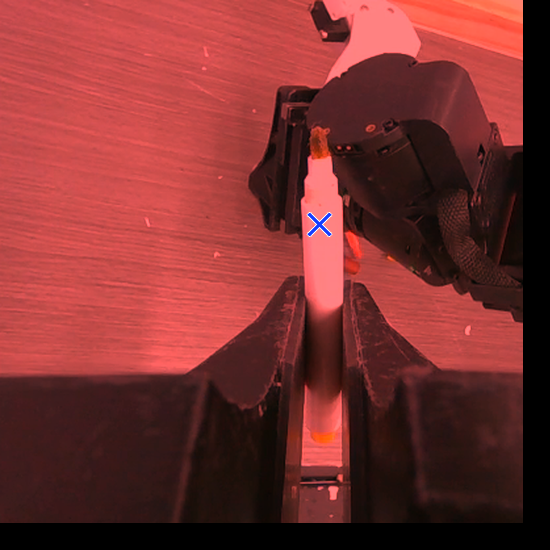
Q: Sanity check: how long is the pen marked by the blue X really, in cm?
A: 7.8 centimetres, roughly.
